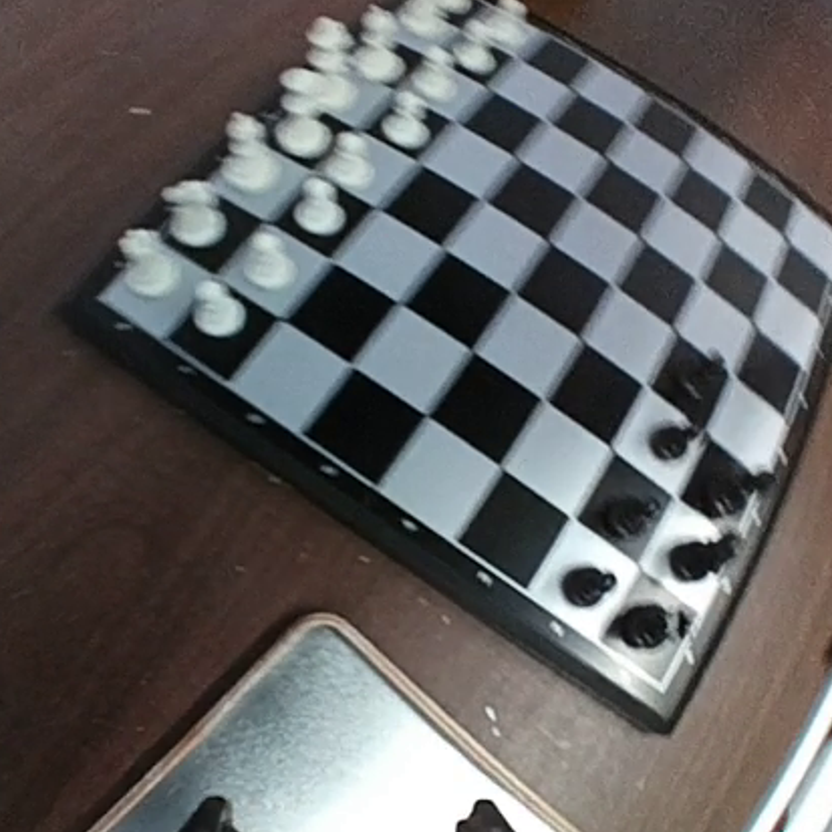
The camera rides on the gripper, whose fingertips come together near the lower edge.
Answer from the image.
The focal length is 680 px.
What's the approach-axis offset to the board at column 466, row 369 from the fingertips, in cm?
17.6 cm
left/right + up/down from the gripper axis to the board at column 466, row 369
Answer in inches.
right by 1.7 in and up by 0.9 in
